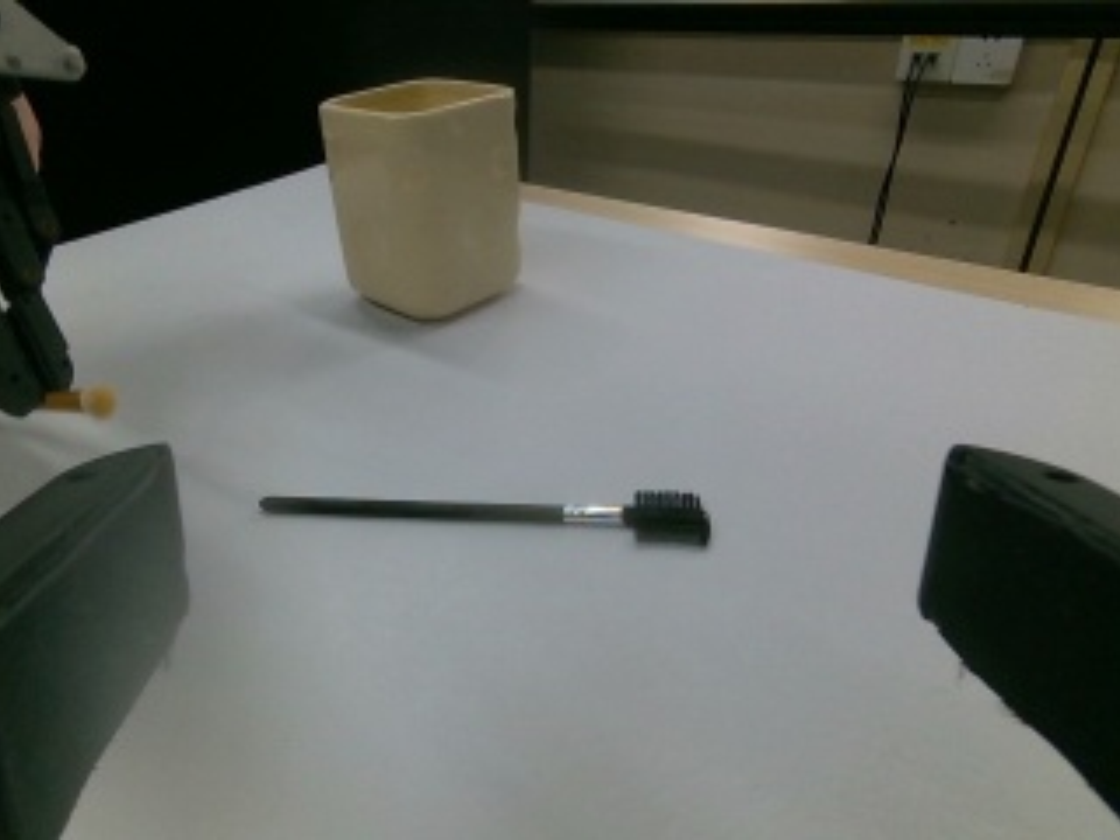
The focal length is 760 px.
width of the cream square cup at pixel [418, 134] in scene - 10 centimeters
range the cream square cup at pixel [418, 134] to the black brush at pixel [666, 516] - 21 centimeters
